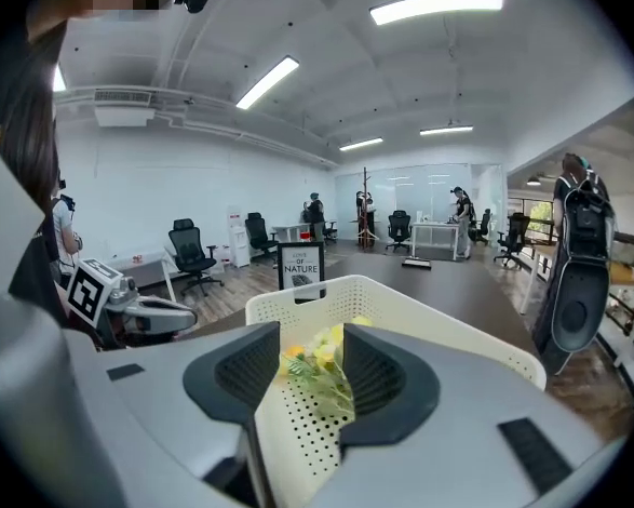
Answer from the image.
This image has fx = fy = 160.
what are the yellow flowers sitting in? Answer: they're in the cream-coloured plastic basket, between the gripper's jaws.
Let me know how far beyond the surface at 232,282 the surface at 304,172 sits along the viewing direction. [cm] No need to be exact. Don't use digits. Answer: two hundred fifteen centimetres
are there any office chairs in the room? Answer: yes, there are several black office chairs around the room.
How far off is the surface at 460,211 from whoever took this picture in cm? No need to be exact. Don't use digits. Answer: two hundred eighty-eight centimetres
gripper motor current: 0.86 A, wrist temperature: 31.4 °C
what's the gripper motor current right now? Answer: the gripper motor current is 0.86 A.
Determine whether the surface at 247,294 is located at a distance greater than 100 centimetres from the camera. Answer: yes
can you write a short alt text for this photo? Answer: a wide-angle gripper view of a bright office-like room, with a basket on a table and people in the background.
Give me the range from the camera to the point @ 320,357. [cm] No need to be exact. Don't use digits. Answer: twenty-four centimetres
